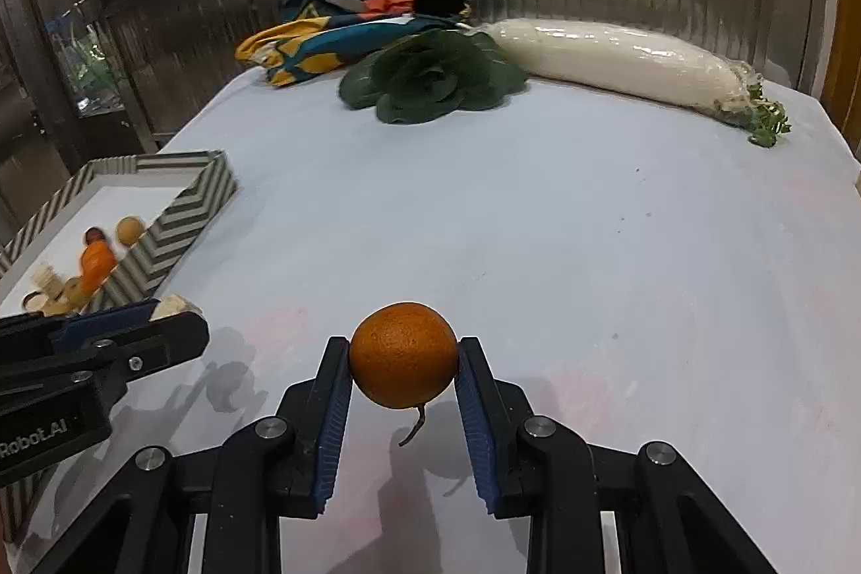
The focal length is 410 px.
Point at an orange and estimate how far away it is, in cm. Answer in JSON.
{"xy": [405, 349], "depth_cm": 10.7}
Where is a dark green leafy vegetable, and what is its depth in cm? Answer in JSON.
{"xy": [434, 72], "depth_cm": 35.5}
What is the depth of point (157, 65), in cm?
85.1
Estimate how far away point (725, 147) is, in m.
0.261
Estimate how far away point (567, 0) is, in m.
0.473
